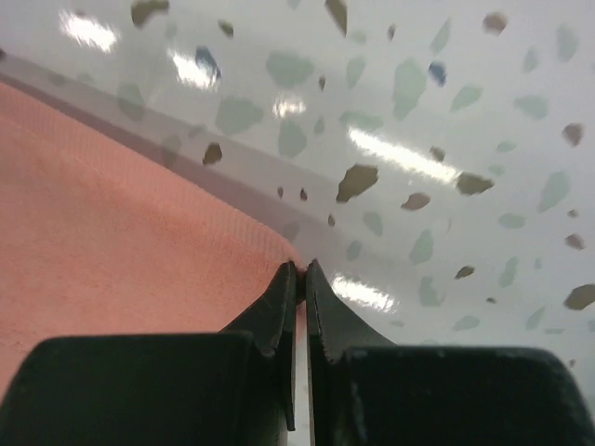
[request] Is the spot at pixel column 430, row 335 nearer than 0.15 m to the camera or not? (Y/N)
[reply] N
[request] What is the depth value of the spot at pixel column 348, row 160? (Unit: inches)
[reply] The camera is 7.2 in from the spot at pixel column 348, row 160.
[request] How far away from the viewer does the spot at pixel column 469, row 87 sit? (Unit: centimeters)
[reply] Looks like 17.2 cm.
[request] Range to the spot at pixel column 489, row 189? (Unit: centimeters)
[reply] Looks like 18.4 cm.
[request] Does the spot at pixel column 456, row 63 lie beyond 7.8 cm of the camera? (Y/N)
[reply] Y
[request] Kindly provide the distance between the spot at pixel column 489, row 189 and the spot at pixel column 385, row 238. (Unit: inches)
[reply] 2.3 in
